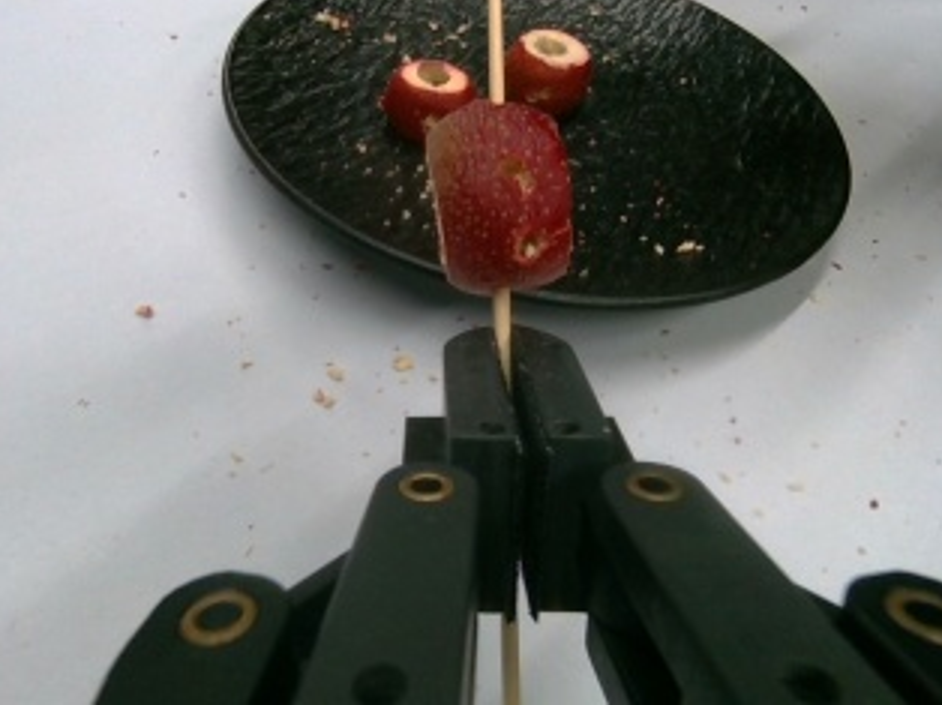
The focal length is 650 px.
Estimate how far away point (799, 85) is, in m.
0.239
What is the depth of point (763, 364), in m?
0.182
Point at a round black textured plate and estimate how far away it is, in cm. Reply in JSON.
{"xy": [706, 148], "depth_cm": 22.7}
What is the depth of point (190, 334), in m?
0.168
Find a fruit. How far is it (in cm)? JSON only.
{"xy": [493, 145], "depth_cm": 8.0}
